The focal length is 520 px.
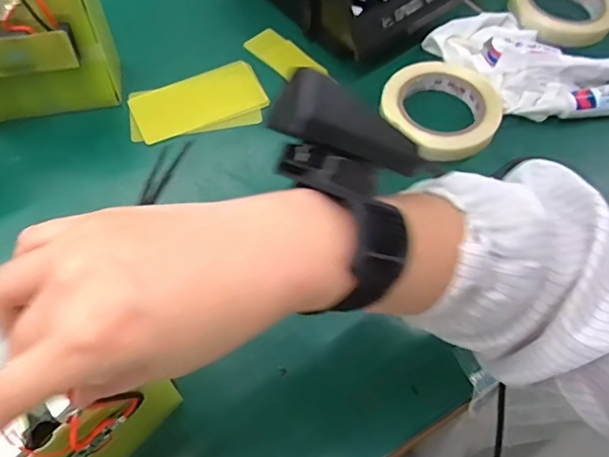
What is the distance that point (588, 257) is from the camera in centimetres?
27.7

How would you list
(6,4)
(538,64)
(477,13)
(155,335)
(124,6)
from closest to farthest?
(155,335)
(6,4)
(538,64)
(477,13)
(124,6)

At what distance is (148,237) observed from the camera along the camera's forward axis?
191mm

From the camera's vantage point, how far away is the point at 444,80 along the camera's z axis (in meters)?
0.559

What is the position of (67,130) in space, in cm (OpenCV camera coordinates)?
(-25.2, -10.3, 52.7)

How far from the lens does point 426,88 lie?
57.0cm

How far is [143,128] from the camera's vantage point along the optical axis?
527 millimetres

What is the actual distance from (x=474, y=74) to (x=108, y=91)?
14.88 inches

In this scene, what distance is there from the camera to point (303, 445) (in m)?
0.468

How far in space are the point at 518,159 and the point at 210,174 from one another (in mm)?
295

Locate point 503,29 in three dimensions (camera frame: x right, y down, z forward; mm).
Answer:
(215, -218, 599)

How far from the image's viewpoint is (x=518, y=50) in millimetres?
566

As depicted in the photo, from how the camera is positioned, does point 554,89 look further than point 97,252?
Yes

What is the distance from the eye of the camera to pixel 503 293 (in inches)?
10.33

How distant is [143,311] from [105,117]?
422mm

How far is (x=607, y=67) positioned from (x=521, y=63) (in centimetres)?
8.8

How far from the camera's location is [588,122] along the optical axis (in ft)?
1.842

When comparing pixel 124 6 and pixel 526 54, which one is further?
pixel 124 6

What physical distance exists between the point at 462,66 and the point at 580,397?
368 millimetres

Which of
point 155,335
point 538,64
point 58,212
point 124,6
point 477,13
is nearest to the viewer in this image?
point 155,335

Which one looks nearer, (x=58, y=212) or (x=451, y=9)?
(x=58, y=212)

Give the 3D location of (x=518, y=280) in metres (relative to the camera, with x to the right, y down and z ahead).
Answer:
(0.101, 0.025, 0.261)

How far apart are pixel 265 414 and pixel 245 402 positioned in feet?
0.069
